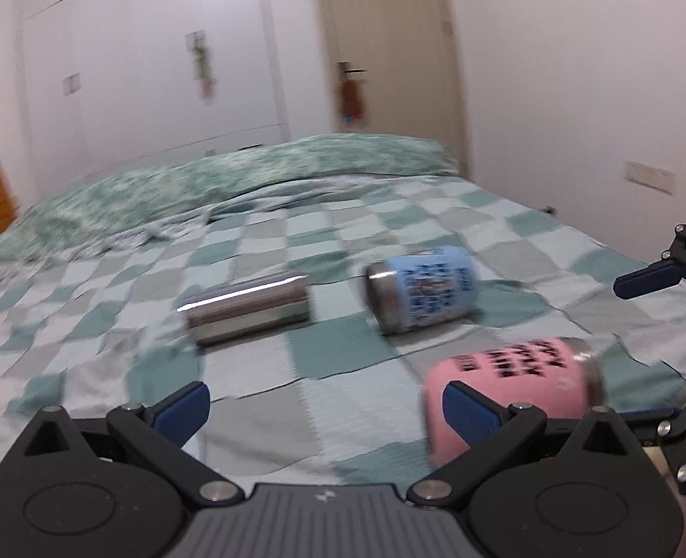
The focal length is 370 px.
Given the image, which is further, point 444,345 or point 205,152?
point 205,152

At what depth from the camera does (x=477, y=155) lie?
2.31 meters

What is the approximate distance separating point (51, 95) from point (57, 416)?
262.3cm

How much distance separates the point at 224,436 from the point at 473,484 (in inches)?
10.18

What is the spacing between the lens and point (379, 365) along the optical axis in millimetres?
342

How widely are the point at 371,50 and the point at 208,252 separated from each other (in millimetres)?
1906

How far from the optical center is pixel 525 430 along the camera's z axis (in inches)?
3.18

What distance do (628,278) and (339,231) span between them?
23.52 inches

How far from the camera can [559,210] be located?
1.70 metres

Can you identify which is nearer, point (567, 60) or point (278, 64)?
point (567, 60)

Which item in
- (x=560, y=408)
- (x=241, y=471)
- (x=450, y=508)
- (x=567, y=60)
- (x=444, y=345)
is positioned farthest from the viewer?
(x=567, y=60)

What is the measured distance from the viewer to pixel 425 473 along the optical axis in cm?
21.7

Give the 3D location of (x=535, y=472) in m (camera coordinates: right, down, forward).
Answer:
(0.039, 0.038, 0.059)

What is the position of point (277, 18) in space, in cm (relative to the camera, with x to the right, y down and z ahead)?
(-37.0, -156.3, 176.5)

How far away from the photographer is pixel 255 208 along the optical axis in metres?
0.95

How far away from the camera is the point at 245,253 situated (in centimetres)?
68.0

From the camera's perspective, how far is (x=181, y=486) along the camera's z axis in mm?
58

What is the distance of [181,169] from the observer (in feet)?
3.52

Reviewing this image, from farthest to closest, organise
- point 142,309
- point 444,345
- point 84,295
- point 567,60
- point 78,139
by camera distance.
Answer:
point 78,139 > point 567,60 > point 84,295 > point 142,309 > point 444,345

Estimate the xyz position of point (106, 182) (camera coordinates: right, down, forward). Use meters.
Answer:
(-0.835, -0.354, 1.075)

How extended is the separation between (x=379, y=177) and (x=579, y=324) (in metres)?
0.80

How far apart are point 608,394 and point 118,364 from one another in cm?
50.0

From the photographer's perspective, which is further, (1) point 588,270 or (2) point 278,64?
(2) point 278,64
